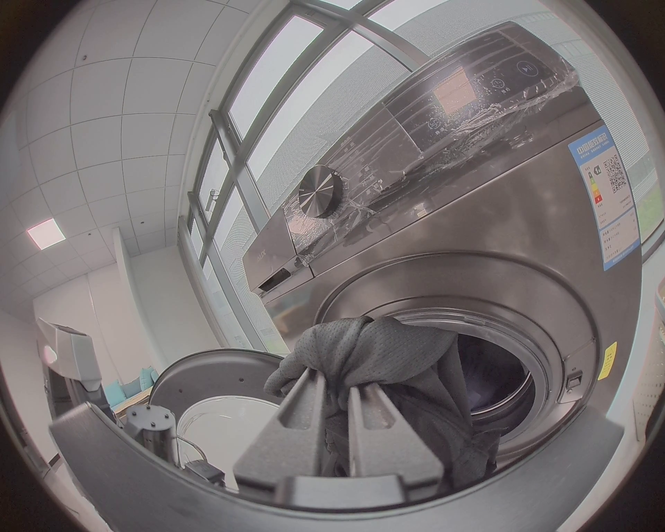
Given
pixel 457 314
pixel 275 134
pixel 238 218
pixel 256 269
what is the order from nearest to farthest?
pixel 457 314 → pixel 256 269 → pixel 275 134 → pixel 238 218

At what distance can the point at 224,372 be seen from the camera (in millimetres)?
257

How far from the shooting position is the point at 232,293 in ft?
7.95

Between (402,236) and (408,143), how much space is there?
8.4cm

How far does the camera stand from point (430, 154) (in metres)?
0.12

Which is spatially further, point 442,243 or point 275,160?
point 275,160

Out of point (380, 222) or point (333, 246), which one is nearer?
point (380, 222)

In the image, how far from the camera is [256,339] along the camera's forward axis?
2389 mm

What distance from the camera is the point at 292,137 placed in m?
1.12

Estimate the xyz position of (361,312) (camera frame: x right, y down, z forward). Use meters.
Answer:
(0.038, 0.064, 0.236)

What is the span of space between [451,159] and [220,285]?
9.550 feet

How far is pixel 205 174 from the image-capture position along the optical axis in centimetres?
206.6

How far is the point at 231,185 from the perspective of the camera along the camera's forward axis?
1.68 meters

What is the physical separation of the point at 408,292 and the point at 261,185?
5.364 feet

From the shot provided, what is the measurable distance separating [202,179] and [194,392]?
2991 millimetres

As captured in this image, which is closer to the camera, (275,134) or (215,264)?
(275,134)

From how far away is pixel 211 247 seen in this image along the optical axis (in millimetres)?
2453

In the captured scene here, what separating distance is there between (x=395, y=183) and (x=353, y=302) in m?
0.15

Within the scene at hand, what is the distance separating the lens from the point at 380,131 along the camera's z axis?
0.14m

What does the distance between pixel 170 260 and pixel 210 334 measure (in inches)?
70.72

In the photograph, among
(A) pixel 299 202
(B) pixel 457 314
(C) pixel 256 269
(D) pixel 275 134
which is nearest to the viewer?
(B) pixel 457 314

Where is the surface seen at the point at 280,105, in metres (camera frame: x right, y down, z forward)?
(-0.412, -1.245, 1.086)

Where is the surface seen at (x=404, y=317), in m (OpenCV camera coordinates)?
(0.082, 0.061, 0.194)
